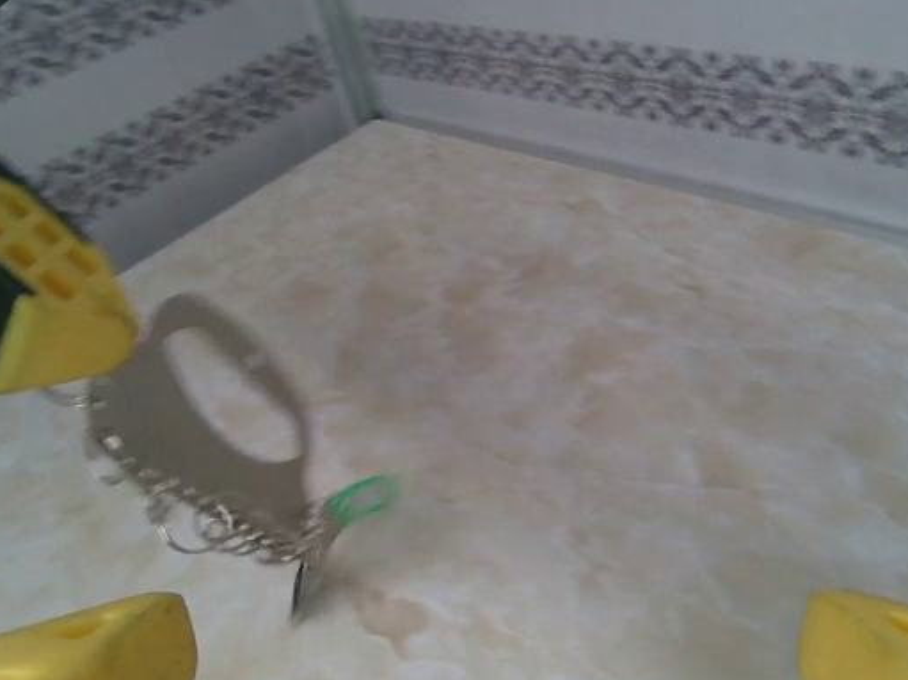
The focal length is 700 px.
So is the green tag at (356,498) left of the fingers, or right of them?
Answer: Left
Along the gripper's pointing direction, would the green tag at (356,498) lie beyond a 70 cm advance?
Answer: Nope
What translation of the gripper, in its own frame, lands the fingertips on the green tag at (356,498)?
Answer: Left: 8.5 cm, down: 19.1 cm and forward: 28.5 cm
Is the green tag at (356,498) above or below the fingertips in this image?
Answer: Above
